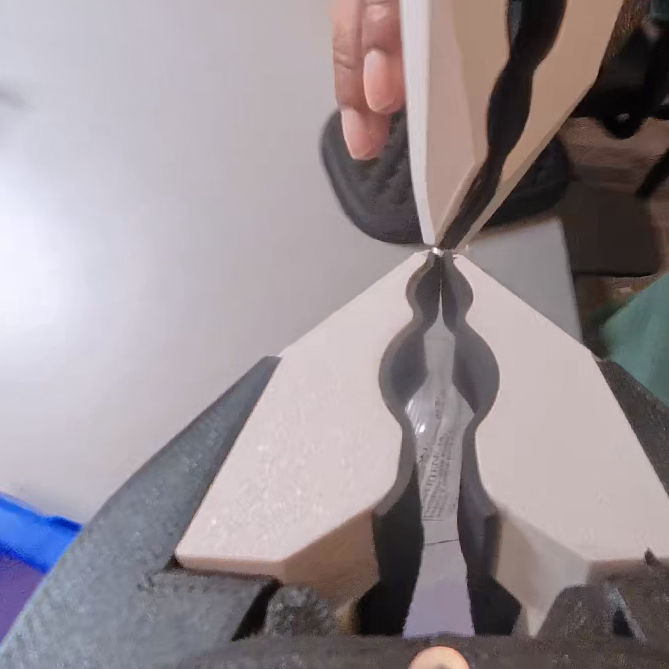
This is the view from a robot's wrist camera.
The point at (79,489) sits 31.6 cm from the camera.
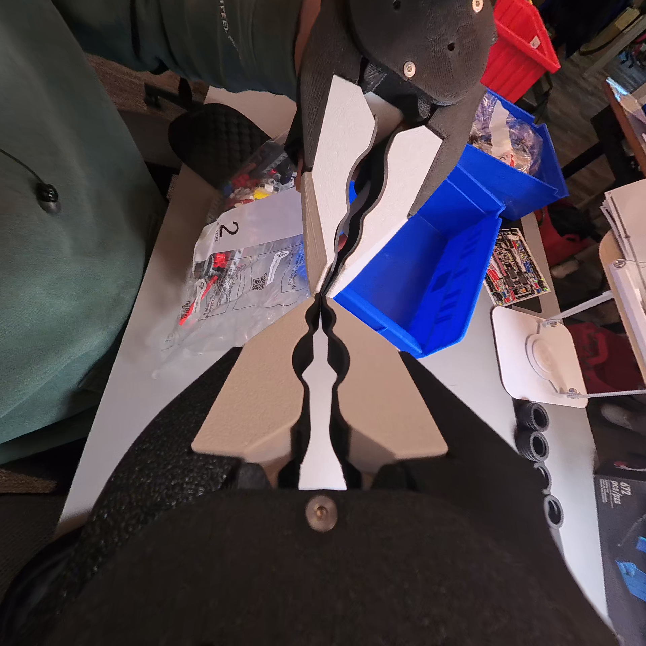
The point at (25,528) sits 25.4 cm from the camera.
